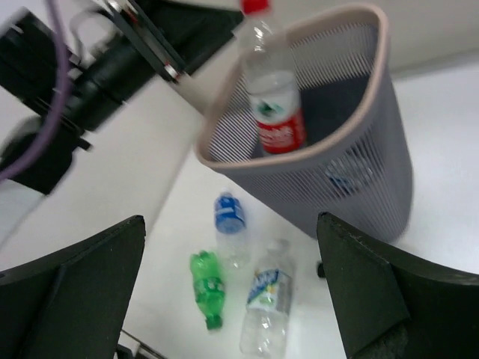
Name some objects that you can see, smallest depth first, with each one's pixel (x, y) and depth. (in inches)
1. gray mesh bin: [355, 166], 12.2 in
2. green plastic bottle: [209, 287], 23.7 in
3. clear bottle blue label: [229, 215], 26.2 in
4. blue plastic bottle: [233, 250], 26.5 in

